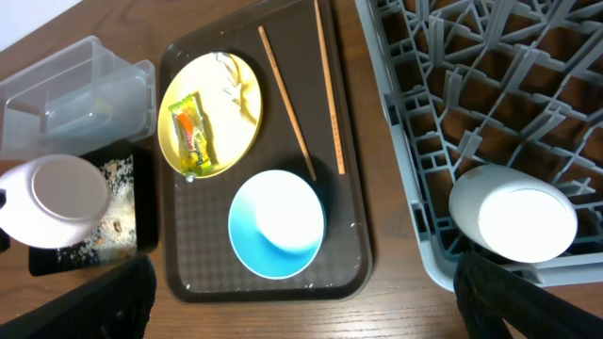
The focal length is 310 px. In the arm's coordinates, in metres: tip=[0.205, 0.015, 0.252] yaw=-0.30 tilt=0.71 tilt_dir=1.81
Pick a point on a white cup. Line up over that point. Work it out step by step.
White cup: at (512, 212)
Going straight down, the gripper lands at: (397, 237)
Error right in the image: about 0.088 m
Error up in the image: about 0.024 m
Image right, in the arm's axes = (cos(yaw), sin(yaw)) = (cos(-0.30), sin(-0.30)) = (0.955, -0.296)
Image up, in the arm's axes = (-sin(yaw), cos(yaw)) = (0.296, 0.955)
Move = error right * image right + error up * image up = 0.088 * (0.955, -0.296) + 0.024 * (0.296, 0.955) = (0.091, -0.003) m
Target = tip + move = (0.205, 0.015) + (0.091, -0.003) = (0.296, 0.012) m
Length of the move = sqrt(0.091^2 + (-0.003)^2) = 0.091 m
Already lined up (within 0.02 m)? 0.091 >= 0.02, so no
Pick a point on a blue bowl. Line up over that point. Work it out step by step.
Blue bowl: at (275, 245)
Going straight down, the gripper lands at: (397, 237)
Error right in the image: about -0.145 m
Error up in the image: about -0.014 m
Image right, in the arm's axes = (cos(yaw), sin(yaw)) = (cos(-0.30), sin(-0.30)) = (0.955, -0.296)
Image up, in the arm's axes = (-sin(yaw), cos(yaw)) = (0.296, 0.955)
Move = error right * image right + error up * image up = -0.145 * (0.955, -0.296) + (-0.014) * (0.296, 0.955) = (-0.143, 0.030) m
Target = tip + move = (0.205, 0.015) + (-0.143, 0.030) = (0.062, 0.045) m
Length of the move = sqrt((-0.143)^2 + 0.030^2) = 0.146 m
Already lined up (within 0.02 m)? 0.146 >= 0.02, so no
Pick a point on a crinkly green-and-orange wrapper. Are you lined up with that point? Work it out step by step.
Crinkly green-and-orange wrapper: at (195, 164)
Going straight down, the gripper lands at: (397, 237)
Error right in the image: about -0.269 m
Error up in the image: about 0.095 m
Image right, in the arm's axes = (cos(yaw), sin(yaw)) = (cos(-0.30), sin(-0.30)) = (0.955, -0.296)
Image up, in the arm's axes = (-sin(yaw), cos(yaw)) = (0.296, 0.955)
Move = error right * image right + error up * image up = -0.269 * (0.955, -0.296) + 0.095 * (0.296, 0.955) = (-0.229, 0.170) m
Target = tip + move = (0.205, 0.015) + (-0.229, 0.170) = (-0.024, 0.185) m
Length of the move = sqrt((-0.229)^2 + 0.170^2) = 0.285 m
Lined up (within 0.02 m)? 0.285 >= 0.02, so no
